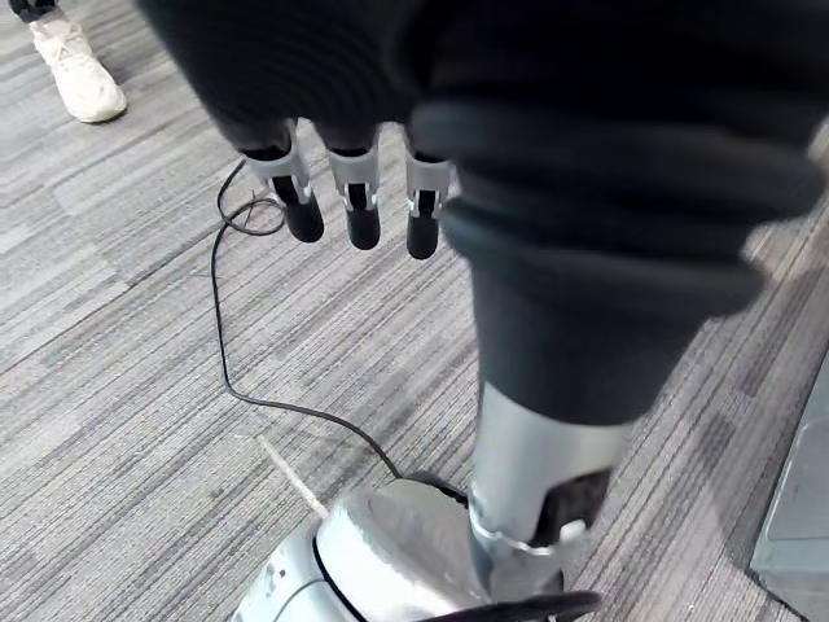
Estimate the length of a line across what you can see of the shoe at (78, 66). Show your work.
Physical span ≈ 8.3 cm
Opposite edges: (56, 82), (93, 57)
Apparent span = √((93 − 56)² + (82 − 57)²) = 45 px
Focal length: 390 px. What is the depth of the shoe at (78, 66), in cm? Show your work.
Depth = focal length × physical span ÷ apparent span = 390 × 8.3 ÷ 45 = 71.9 cm
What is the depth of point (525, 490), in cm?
11.5
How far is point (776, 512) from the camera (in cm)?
39.2
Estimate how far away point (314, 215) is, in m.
0.172
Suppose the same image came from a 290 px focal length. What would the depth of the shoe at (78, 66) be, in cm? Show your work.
Depth = focal length × physical span ÷ apparent span = 290 × 8.3 ÷ 45 = 53.5 cm
